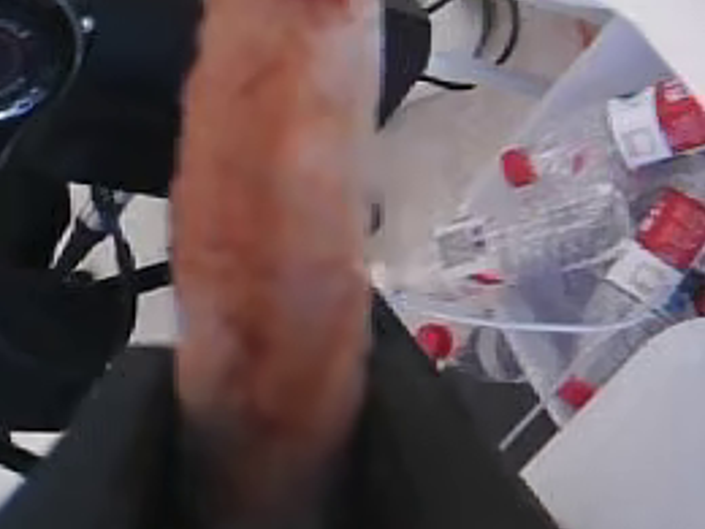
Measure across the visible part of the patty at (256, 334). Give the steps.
True span ≈ 1.5 cm
Edges: (179, 333), (369, 337)
Span in pixels = √((369 − 179)² + (337 − 333)²) = 190 px
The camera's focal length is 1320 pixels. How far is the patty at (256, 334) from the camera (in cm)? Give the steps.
Depth = focal length × true span ÷ span in pixels = 1320 × 1.5 ÷ 190 = 10.4 cm
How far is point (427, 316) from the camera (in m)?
1.19
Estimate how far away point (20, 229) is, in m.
0.51
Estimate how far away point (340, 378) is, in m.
0.10
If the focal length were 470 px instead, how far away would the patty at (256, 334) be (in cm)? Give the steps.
Depth = focal length × true span ÷ span in pixels = 470 × 1.5 ÷ 190 = 3.7 cm
